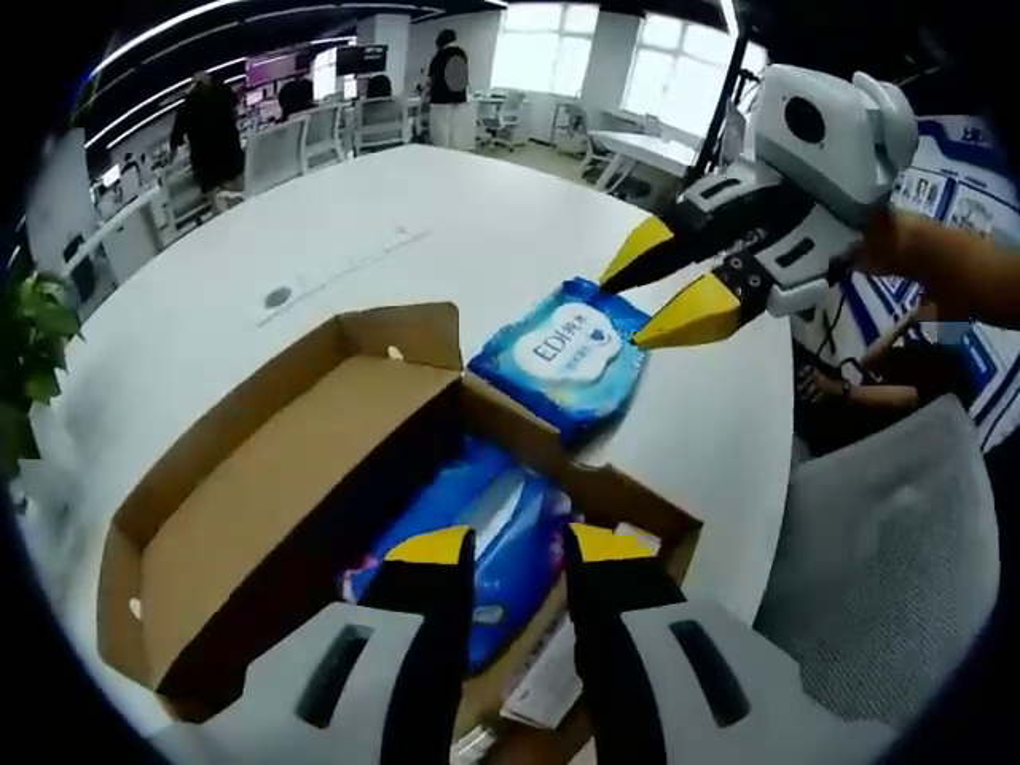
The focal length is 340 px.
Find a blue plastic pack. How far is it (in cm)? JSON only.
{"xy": [564, 362], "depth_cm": 27.0}
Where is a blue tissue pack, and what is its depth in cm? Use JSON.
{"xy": [518, 513], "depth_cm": 16.5}
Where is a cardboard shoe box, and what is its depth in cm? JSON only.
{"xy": [249, 525], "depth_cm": 11.8}
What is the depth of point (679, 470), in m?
0.257
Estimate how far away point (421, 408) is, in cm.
16.3
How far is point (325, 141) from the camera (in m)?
1.623
